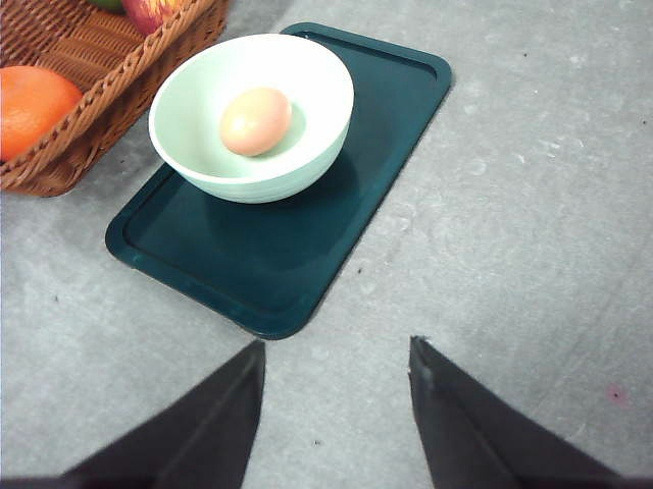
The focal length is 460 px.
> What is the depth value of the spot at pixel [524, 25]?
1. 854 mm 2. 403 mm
2. 403 mm
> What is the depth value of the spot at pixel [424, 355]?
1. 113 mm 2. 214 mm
1. 113 mm
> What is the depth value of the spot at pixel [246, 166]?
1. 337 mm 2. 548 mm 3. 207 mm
1. 337 mm
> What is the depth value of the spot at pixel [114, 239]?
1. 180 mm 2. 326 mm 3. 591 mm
2. 326 mm
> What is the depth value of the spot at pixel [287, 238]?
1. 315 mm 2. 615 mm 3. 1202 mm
1. 315 mm
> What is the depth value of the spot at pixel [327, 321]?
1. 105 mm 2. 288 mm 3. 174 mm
2. 288 mm
